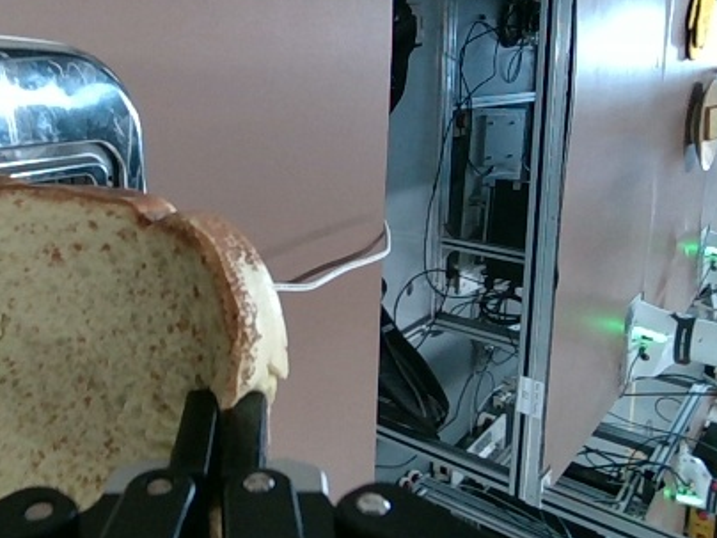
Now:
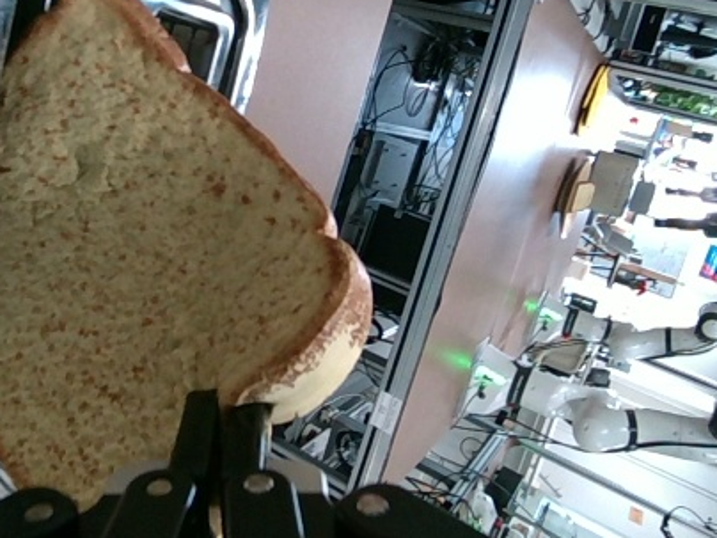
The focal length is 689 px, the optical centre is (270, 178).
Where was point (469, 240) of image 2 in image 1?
[577, 205]
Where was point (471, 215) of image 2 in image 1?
[570, 180]
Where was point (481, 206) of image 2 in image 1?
[582, 165]
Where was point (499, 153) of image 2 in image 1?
[587, 107]
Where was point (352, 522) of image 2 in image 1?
on the gripper
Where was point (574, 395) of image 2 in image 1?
out of view
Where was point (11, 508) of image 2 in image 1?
on the gripper
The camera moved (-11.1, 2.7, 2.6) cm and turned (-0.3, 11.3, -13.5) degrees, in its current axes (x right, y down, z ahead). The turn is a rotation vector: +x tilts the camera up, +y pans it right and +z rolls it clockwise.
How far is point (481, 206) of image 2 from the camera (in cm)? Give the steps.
In image 1: (582, 165)
Lens distortion: small
Without the rotation = (582, 165) rotated by (0.3, -11.3, 13.5) degrees = (426, 216)
Shift in x = 426 - 481 = -55 px
Pixels from centre = 426 - 270 = 156 px
Depth = (focal length × move right - pixels from centre × move ahead) / shift = (689 × (-11.1) - 156 × 2.6) / (-55) = (-7647.9 - 405.6) / (-55) = -8053.5 / (-55) = 146.4 cm
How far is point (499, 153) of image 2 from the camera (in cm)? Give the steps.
In image 1: (587, 107)
Lens distortion: small
Without the rotation = (587, 107) rotated by (0.3, -11.3, 13.5) degrees = (443, 164)
Shift in x = 443 - 499 = -56 px
Pixels from centre = 443 - 270 = 173 px
Depth = (focal length × move right - pixels from centre × move ahead) / shift = (689 × (-11.1) - 173 × 2.6) / (-56) = (-7647.9 - 449.8) / (-56) = -8097.7 / (-56) = 144.6 cm
